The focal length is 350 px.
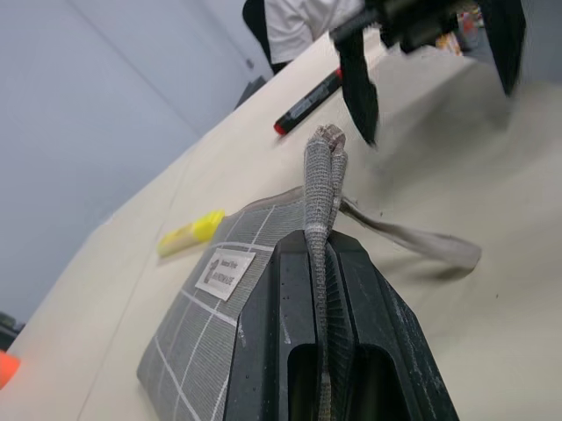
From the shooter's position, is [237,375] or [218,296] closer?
[237,375]

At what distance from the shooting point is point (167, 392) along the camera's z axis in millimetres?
180

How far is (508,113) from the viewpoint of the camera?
184mm

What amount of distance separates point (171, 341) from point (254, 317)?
0.16 meters

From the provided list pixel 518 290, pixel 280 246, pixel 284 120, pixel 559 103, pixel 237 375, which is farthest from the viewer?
pixel 284 120

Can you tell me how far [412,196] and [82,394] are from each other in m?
0.31

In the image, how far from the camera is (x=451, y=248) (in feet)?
0.48

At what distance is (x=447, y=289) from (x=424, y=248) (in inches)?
0.87

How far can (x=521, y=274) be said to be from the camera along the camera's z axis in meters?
0.12

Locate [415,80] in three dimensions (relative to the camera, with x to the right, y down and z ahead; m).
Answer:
(0.109, -0.107, 0.279)

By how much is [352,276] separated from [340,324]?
0.035 ft

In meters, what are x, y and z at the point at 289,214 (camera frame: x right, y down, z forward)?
(0.004, 0.001, 0.174)

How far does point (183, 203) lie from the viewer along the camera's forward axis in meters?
0.50

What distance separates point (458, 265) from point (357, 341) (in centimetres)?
10.0

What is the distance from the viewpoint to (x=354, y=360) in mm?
61

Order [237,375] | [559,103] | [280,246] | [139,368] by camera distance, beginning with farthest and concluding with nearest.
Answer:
[139,368] → [559,103] → [280,246] → [237,375]

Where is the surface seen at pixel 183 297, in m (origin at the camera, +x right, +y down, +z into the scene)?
(-0.063, 0.056, 0.223)

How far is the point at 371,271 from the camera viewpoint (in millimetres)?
73

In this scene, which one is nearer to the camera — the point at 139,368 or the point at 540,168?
the point at 540,168

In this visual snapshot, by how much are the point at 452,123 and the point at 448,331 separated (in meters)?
0.14

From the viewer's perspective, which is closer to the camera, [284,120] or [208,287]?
[208,287]

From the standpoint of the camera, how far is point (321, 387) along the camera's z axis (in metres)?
0.07

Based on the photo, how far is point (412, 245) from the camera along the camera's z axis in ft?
0.52
